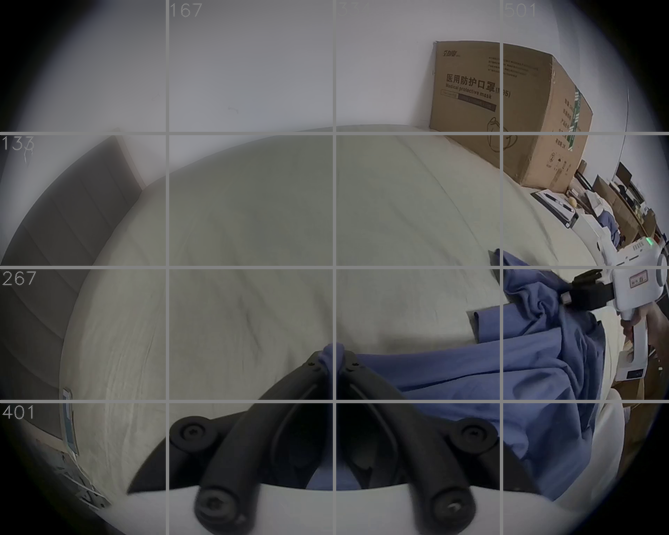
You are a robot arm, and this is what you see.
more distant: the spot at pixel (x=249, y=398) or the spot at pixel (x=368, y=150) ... The spot at pixel (x=368, y=150)
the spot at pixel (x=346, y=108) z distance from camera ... 26.8 inches
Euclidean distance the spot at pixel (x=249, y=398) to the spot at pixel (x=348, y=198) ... 12.8 inches
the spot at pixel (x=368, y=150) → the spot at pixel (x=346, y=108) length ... 16.4 inches
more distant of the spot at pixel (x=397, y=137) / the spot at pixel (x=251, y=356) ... The spot at pixel (x=397, y=137)
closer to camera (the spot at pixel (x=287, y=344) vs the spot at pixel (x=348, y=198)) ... The spot at pixel (x=287, y=344)
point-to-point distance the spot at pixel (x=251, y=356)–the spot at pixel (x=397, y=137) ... 30.2 inches
